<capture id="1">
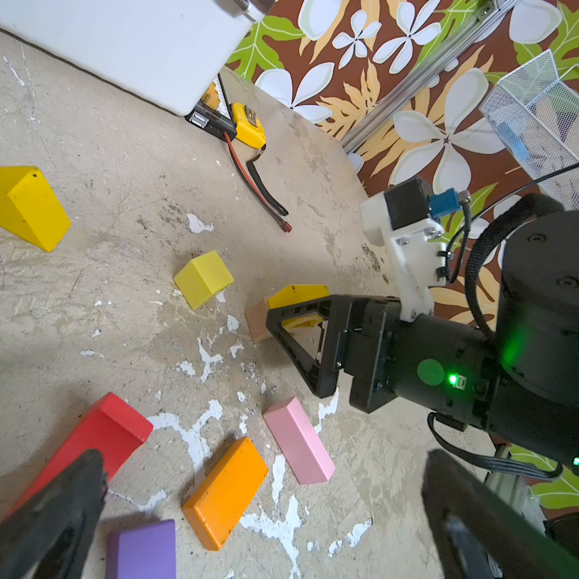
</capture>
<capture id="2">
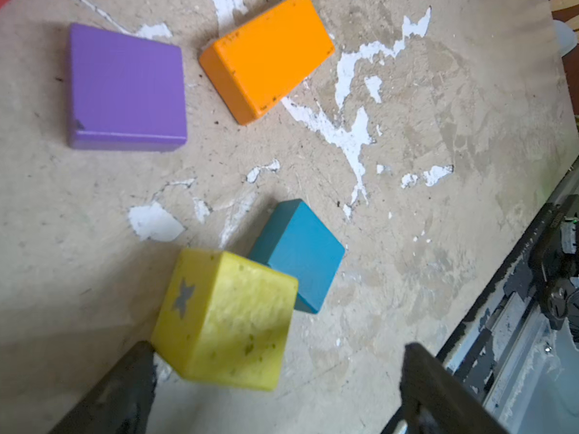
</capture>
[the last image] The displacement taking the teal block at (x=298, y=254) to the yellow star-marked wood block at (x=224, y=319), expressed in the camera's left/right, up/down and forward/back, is 22 mm to the left, 9 mm down and 33 mm back.
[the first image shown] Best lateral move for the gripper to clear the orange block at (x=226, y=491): right.
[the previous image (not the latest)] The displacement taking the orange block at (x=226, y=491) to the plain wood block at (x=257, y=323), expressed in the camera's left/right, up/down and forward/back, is 17 mm to the right, 89 mm up and 84 mm forward.
